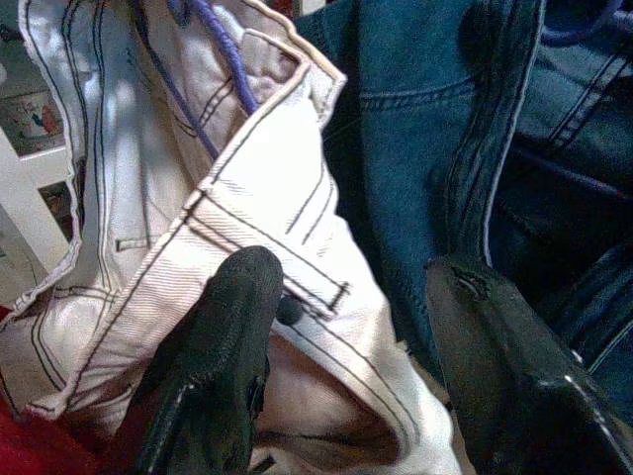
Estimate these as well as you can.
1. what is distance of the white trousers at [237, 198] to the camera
Maybe 11.6 cm.
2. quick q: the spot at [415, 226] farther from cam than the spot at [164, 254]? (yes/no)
Yes
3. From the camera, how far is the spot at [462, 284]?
I'd estimate 8.2 cm.
